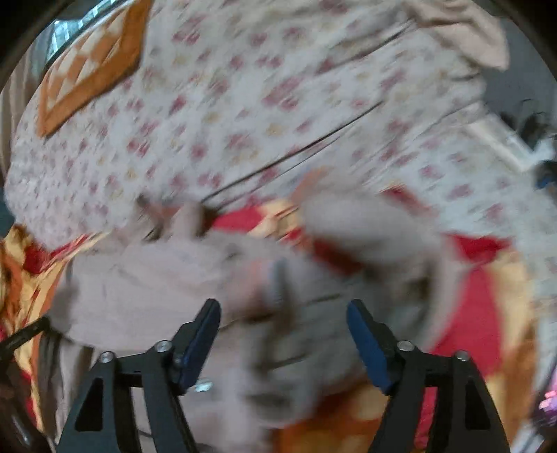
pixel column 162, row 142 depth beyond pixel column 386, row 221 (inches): 5
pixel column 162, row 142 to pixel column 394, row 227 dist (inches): 14
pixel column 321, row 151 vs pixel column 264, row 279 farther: pixel column 321, row 151
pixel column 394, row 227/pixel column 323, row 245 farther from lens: pixel column 323, row 245
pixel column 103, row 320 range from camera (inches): 8
